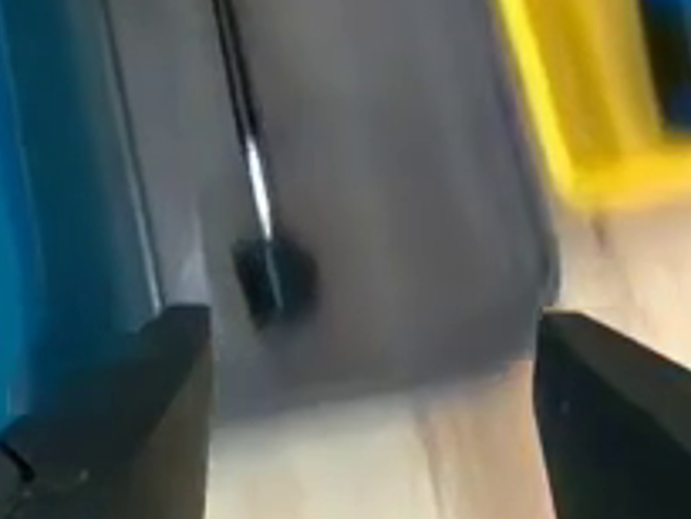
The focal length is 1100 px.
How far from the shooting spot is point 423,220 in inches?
12.66

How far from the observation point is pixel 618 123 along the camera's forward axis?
30.3 centimetres

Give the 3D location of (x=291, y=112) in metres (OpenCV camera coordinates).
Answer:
(-0.017, -0.045, 0.334)

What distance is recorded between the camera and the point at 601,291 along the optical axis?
30.8cm

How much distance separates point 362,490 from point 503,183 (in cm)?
9.8

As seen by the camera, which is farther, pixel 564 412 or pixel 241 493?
pixel 241 493

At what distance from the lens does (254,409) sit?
334 mm

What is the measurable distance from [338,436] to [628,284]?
3.69 inches

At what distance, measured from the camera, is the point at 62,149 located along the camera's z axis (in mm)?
329

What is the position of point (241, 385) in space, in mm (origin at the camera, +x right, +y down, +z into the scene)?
(-32, 38, 335)

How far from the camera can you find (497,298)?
315 millimetres

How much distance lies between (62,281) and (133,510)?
0.799 ft

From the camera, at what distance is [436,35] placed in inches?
12.70

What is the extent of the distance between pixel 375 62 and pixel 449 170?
0.131 feet

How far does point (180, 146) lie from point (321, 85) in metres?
0.050

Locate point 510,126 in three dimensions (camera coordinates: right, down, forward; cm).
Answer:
(4.7, -3.8, 31.4)

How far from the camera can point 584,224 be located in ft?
1.017

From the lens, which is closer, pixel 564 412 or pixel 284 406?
pixel 564 412

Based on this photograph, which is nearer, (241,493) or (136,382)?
(136,382)

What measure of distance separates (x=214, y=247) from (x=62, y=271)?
0.050 metres

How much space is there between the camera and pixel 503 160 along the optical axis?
31.5 centimetres
